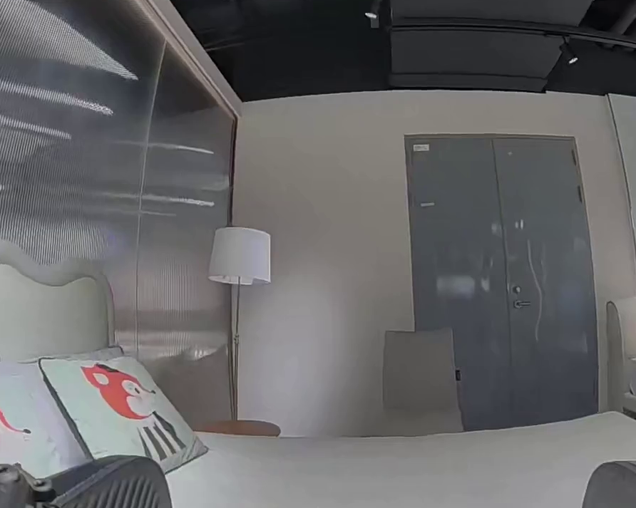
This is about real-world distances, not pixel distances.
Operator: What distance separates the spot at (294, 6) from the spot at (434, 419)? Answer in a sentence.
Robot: The Euclidean distance from the spot at (294, 6) to the spot at (434, 419) measures 358.8 cm.
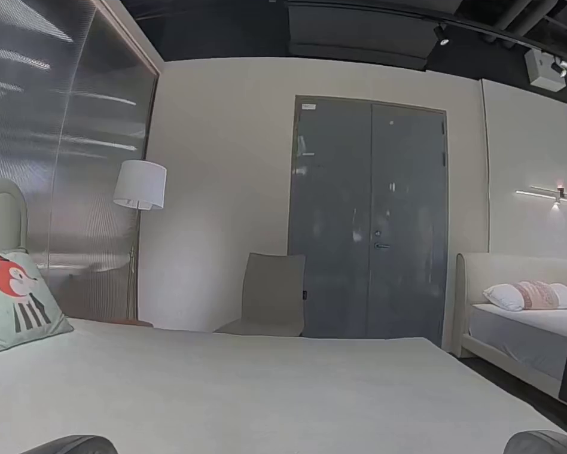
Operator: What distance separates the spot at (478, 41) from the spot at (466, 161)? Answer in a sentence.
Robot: The Euclidean distance from the spot at (478, 41) to the spot at (466, 161) measures 154.8 cm.
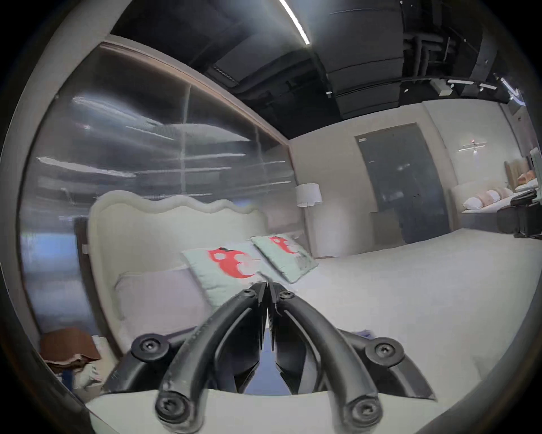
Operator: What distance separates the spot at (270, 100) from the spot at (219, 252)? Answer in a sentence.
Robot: The Euclidean distance from the spot at (270, 100) to the spot at (219, 252) measures 368.4 cm.
